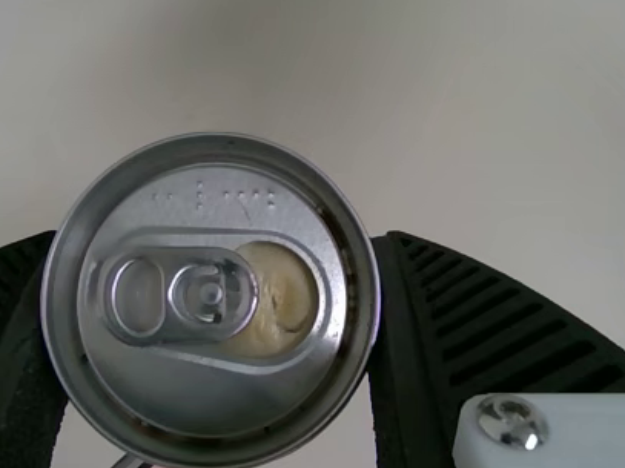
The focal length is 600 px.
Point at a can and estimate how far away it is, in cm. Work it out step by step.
Position in the image: (211, 283)
Opposite edges: (42, 303), (378, 303)
Span in the image = 378 - 42 = 336 px
Actual span ≈ 5.6 cm
Distance from the camera = focal length · actual span / span in the image = 600 · 5.6 / 336 = 10.0 cm
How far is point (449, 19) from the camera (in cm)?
34.7
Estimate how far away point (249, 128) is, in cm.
31.6
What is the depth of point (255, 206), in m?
0.105
